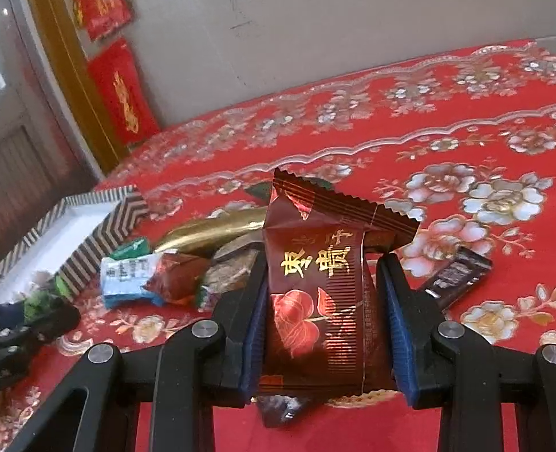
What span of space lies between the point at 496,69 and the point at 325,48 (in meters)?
0.32

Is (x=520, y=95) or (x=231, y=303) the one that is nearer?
(x=231, y=303)

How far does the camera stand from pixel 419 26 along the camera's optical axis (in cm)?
50.8

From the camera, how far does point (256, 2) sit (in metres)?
0.57

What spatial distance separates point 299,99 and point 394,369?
548mm

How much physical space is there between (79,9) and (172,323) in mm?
853

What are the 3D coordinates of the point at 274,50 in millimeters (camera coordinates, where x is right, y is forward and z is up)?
(-14, 620, 336)

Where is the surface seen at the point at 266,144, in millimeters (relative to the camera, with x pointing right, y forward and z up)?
(-16, 456, 106)

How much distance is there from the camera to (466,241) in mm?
200

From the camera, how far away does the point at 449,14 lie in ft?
1.55

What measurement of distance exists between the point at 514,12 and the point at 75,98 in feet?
3.27

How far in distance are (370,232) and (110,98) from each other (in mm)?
898

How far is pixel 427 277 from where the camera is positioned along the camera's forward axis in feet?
0.64

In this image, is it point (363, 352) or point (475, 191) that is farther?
point (475, 191)

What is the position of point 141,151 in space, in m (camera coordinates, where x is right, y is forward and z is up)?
(-0.294, 0.701, 0.149)

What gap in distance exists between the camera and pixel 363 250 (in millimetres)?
104

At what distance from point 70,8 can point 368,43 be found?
2.514ft

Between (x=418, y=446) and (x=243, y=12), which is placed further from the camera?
(x=243, y=12)

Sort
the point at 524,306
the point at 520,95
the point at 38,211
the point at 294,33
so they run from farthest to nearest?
1. the point at 38,211
2. the point at 294,33
3. the point at 520,95
4. the point at 524,306

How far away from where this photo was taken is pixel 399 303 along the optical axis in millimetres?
91

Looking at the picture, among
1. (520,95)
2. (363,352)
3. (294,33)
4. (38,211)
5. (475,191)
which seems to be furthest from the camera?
(38,211)

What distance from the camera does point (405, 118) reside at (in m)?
0.37

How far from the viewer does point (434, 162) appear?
0.28 m
